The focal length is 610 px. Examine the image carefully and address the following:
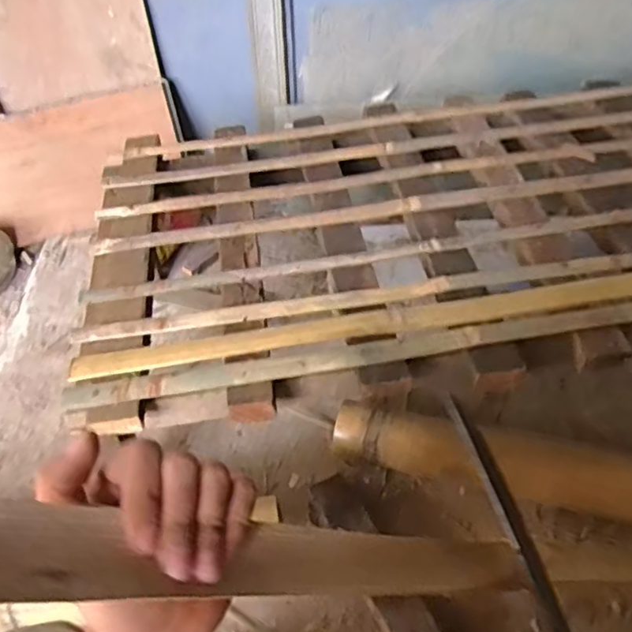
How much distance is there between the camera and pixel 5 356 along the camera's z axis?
1221mm

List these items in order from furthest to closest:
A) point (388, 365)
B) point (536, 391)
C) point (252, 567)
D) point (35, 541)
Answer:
1. point (536, 391)
2. point (388, 365)
3. point (252, 567)
4. point (35, 541)

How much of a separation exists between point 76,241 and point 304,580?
1245 millimetres

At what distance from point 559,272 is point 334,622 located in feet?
1.84

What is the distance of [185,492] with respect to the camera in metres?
0.30

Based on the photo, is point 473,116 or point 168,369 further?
point 473,116

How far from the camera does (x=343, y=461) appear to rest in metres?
1.01

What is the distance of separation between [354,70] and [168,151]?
50.9 cm

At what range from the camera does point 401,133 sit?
1083 millimetres

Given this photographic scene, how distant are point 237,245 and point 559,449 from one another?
57.1 cm

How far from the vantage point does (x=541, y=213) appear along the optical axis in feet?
3.03

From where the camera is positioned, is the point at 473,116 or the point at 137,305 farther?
the point at 473,116

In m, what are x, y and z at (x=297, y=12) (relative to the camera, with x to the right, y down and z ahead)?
(-0.045, -0.668, 1.307)

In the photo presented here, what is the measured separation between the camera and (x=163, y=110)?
1.38 m

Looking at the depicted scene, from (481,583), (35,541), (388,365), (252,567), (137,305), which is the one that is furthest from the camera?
(137,305)

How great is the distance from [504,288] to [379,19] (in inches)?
31.86

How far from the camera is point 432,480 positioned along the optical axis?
97.3 cm

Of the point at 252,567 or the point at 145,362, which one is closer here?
the point at 252,567

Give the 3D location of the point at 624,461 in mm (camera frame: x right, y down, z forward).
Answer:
(437, 205, 913)

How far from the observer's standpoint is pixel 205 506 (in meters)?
0.30

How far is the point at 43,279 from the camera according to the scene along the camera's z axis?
4.395ft

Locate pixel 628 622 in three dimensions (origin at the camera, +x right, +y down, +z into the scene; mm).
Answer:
(406, 400, 850)
